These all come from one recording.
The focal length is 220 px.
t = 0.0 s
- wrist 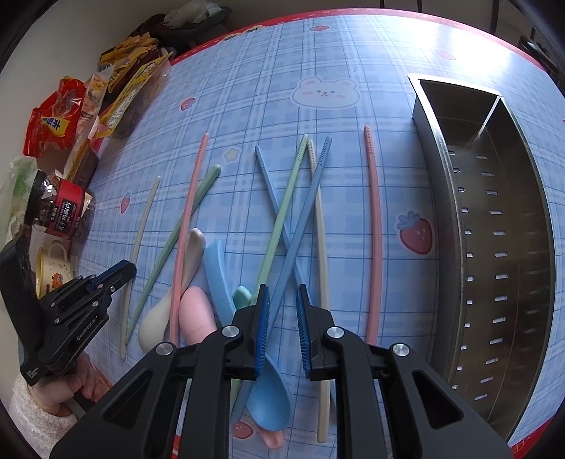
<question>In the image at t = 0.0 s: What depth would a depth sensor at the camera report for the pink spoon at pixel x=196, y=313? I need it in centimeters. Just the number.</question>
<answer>14.5</answer>
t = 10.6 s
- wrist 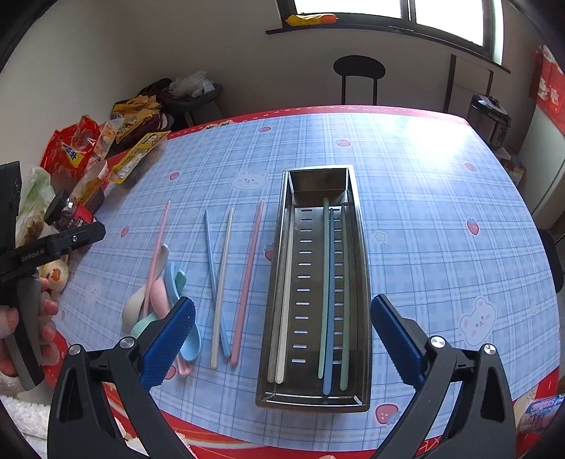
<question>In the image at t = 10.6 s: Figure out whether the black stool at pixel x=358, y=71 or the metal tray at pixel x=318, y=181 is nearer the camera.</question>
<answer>metal tray</answer>
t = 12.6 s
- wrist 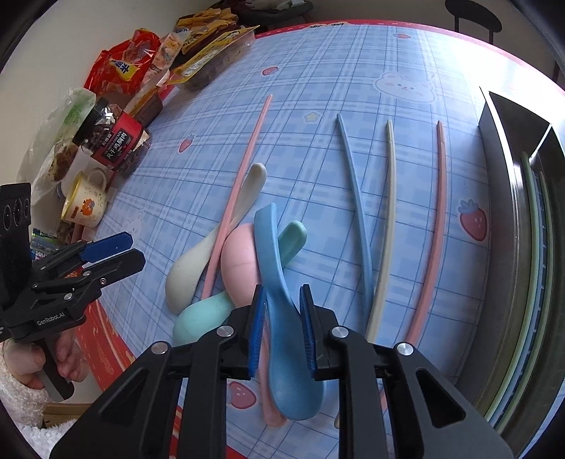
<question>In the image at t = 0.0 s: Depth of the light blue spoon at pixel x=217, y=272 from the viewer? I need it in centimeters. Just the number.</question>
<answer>14.5</answer>
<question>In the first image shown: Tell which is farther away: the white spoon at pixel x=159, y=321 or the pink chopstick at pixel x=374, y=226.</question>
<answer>white spoon</answer>
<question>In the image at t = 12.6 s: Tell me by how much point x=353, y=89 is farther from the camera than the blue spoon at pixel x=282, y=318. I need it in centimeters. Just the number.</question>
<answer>5.7</answer>
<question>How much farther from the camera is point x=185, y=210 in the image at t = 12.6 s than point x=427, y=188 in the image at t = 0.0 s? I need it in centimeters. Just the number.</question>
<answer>8.2</answer>
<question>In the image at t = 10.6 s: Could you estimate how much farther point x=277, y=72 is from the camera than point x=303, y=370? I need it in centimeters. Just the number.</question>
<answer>75.1</answer>
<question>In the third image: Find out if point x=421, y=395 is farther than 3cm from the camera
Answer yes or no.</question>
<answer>yes</answer>
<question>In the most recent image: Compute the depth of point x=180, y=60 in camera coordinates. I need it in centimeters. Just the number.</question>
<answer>52.0</answer>
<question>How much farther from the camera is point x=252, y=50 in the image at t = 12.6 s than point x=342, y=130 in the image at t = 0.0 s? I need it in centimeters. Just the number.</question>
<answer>15.4</answer>
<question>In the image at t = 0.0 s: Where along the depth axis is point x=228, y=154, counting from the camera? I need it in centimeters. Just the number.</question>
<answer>18.9</answer>
